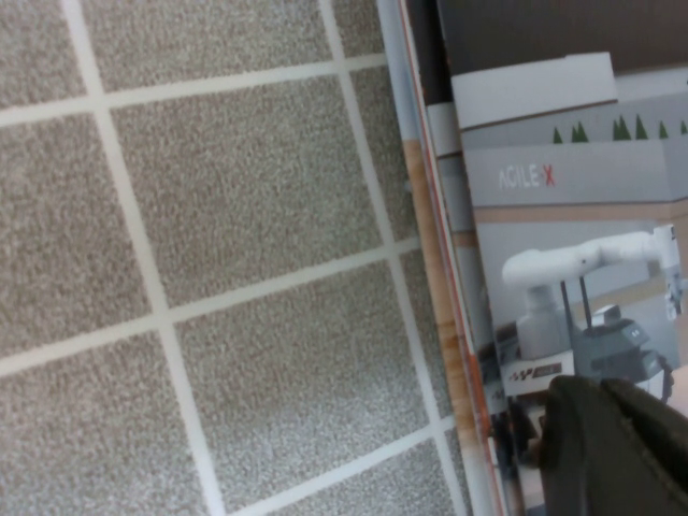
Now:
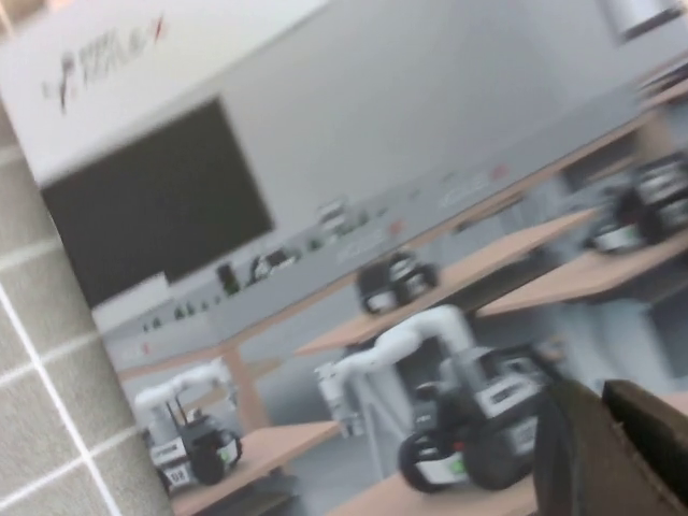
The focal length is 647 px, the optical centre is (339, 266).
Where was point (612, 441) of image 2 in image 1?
on the gripper
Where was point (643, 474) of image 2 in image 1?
on the gripper
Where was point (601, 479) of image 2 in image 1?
on the gripper
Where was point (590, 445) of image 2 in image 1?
on the gripper
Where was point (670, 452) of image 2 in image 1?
on the gripper
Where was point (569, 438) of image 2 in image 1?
on the gripper
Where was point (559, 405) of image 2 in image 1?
on the gripper
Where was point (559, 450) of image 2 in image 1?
on the gripper
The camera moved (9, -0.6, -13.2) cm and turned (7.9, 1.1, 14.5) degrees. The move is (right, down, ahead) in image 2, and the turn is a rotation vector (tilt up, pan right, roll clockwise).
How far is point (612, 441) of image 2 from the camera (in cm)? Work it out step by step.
Match in image 1: it moves with the camera, so can't triangulate
Depth ≈ 8.8 cm
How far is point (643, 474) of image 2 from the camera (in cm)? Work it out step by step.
Match in image 1: it moves with the camera, so can't triangulate
Depth ≈ 8.0 cm
